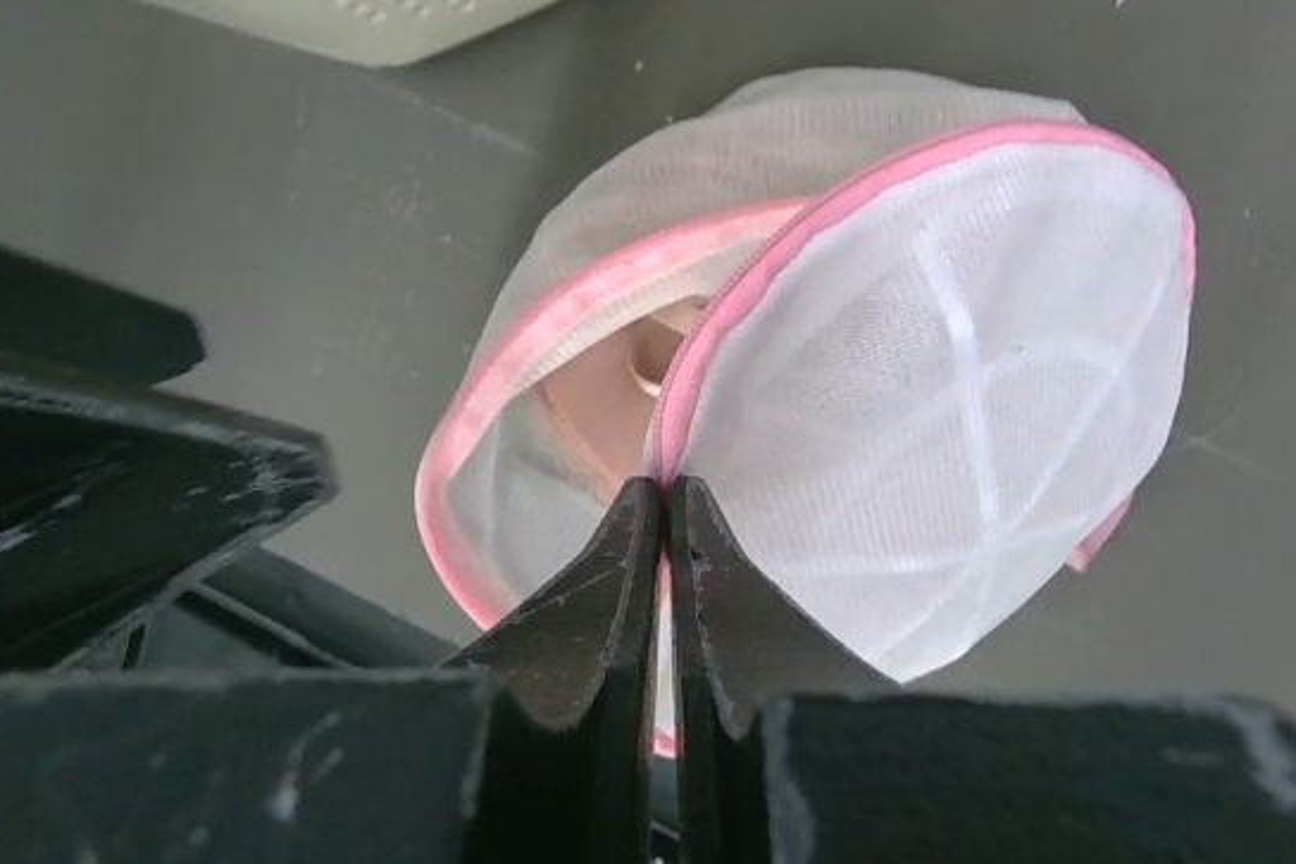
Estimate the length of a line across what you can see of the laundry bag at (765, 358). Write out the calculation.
Physical span ≈ 16.8 cm
Endpoints: (490, 324), (1175, 410)
Apparent span = √((1175 − 490)² + (410 − 324)²) = 690 px
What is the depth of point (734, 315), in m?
0.146
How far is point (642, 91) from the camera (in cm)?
32.1
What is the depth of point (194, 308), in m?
0.365
